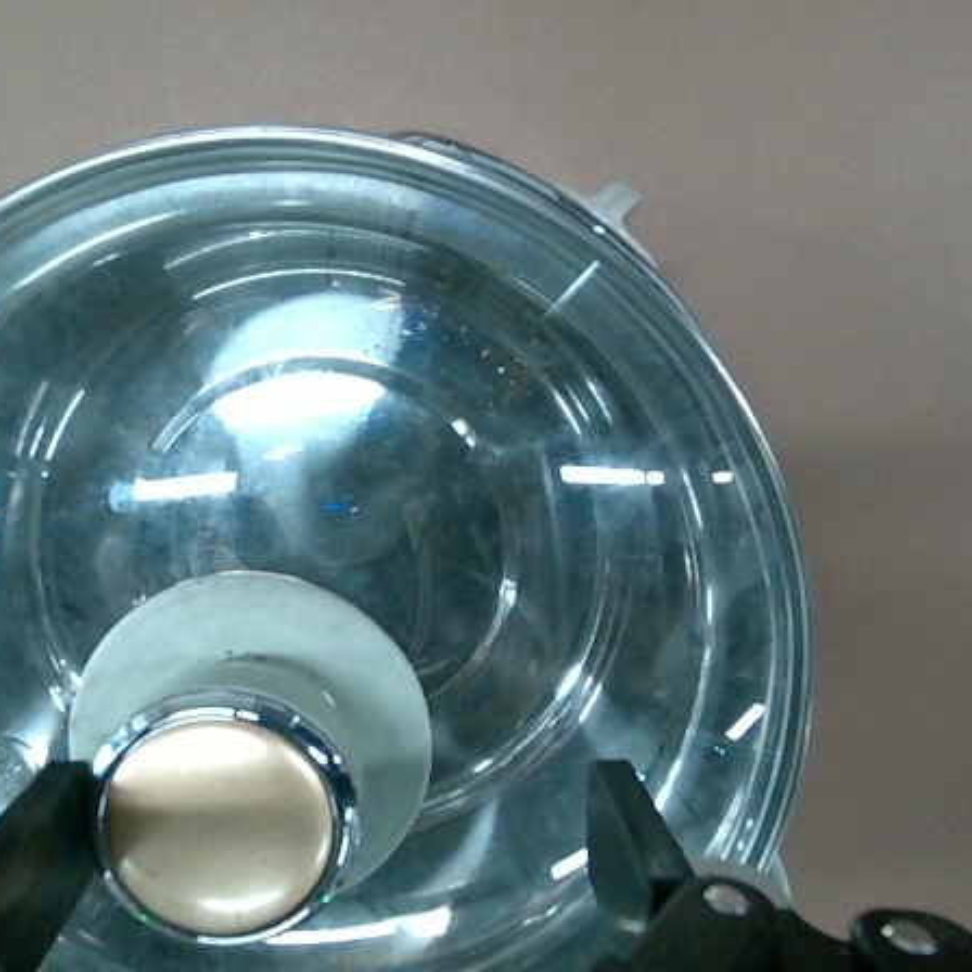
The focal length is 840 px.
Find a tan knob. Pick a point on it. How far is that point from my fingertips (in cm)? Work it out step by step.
Where the fingertips would meet: pixel (342, 778), depth ≈ 16.4 cm
Tan knob: pixel (220, 821), depth ≈ 13.4 cm
Forward = object depth - fingertip depth = 13.4 - 16.4 = -3.0 cm
Right of the fingertips ≈ -1.8 cm
Down from the fingertips ≈ -0.5 cm
Straight-line distance = sqrt(forward^2 + right^2 + down^2) = sqrt((-3.0)^2 + (-1.8)^2 + (-0.5)^2) = 3.5 cm
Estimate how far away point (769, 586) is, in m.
0.183
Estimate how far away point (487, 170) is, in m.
0.179
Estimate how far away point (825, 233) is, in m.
0.306
